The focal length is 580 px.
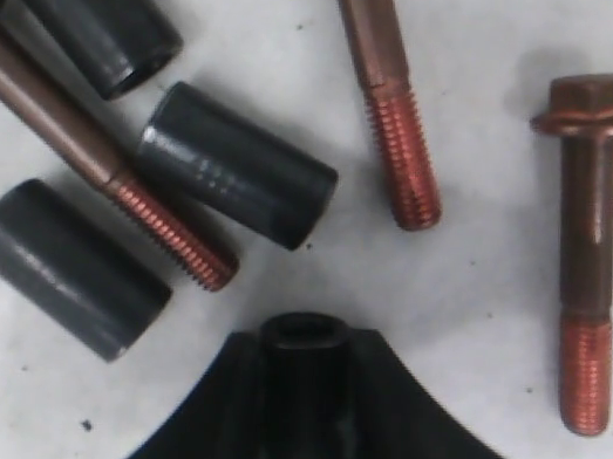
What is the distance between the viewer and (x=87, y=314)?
0.354 feet

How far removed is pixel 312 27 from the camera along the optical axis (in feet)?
0.374

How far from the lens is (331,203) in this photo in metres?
0.122

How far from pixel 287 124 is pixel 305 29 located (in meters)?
0.019

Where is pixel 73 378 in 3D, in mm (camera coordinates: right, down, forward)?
(-50, 32, 126)

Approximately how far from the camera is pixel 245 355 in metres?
0.102

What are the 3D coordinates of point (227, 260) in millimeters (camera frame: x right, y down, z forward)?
(-16, 6, 117)

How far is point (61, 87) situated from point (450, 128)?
0.251 ft

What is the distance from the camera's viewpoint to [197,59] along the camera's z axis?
114mm

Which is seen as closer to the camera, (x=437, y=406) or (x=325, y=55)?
(x=437, y=406)

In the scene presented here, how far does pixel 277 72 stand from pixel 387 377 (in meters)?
0.062

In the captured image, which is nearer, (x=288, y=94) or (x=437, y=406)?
(x=437, y=406)

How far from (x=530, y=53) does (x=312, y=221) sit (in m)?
0.057

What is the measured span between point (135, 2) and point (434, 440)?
0.086 metres

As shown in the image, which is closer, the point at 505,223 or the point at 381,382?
the point at 381,382

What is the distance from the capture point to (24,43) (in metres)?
0.109

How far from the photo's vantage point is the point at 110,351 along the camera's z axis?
110 millimetres

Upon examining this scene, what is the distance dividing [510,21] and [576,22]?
1.3cm

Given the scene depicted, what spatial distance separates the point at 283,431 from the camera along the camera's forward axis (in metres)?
0.106

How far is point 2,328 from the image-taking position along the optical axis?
4.85 inches

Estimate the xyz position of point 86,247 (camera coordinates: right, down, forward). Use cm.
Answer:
(-4.1, 0.3, 10.8)
